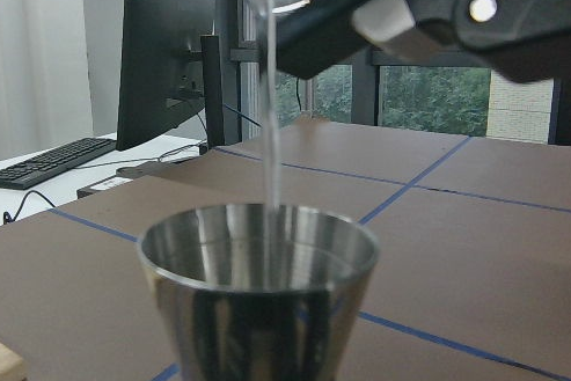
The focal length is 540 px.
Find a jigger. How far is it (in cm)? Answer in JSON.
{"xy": [257, 298], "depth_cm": 12.2}
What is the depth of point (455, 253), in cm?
62.2
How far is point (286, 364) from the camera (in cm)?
12.4
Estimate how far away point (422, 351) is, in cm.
44.4
